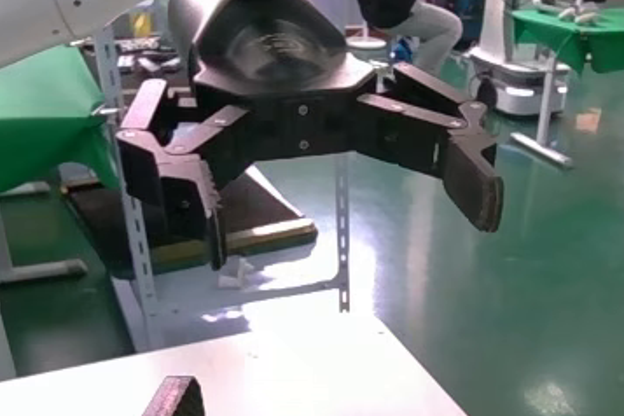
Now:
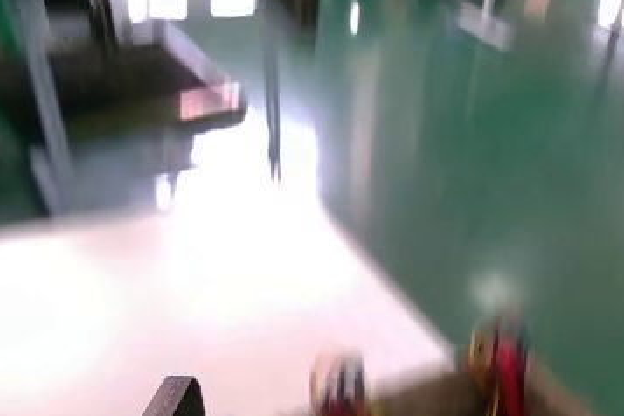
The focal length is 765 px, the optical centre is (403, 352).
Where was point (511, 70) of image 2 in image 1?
[565, 188]
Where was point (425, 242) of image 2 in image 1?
[485, 354]
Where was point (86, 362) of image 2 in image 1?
out of view
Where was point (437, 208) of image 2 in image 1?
[496, 321]
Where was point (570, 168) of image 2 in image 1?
out of view
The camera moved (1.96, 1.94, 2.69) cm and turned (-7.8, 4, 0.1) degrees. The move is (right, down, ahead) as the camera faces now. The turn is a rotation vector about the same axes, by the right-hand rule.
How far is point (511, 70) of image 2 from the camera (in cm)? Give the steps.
In image 1: (565, 188)
Lens distortion: small
With the camera's turn undone = (565, 188) rotated by (7.8, -4, -0.1) degrees = (515, 78)
Parallax in y = 78 − 70 = 8 px, too small to triangulate
Estimated depth ≈ 319.3 cm
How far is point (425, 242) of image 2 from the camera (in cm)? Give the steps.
In image 1: (485, 354)
Lens distortion: small
With the camera's turn undone = (485, 354) rotated by (7.8, -4, -0.1) degrees = (432, 249)
Parallax in x = 432 − 425 = 7 px, too small to triangulate
Estimated depth ≈ 218.3 cm
